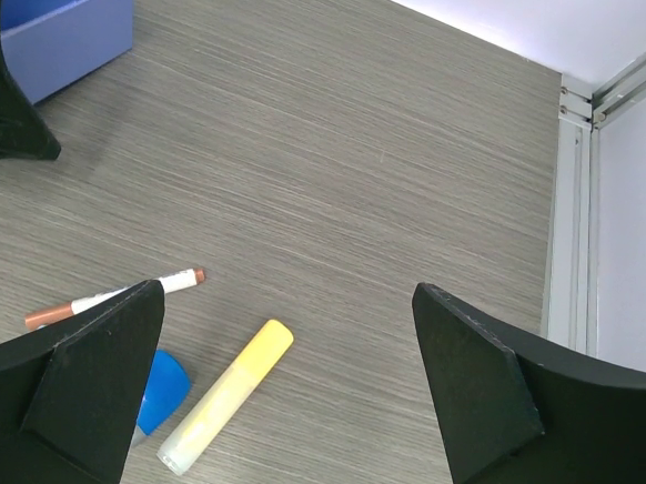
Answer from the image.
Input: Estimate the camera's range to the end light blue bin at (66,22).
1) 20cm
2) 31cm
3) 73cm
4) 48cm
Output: 2)
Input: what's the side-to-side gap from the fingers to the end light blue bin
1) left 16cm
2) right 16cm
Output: 1)
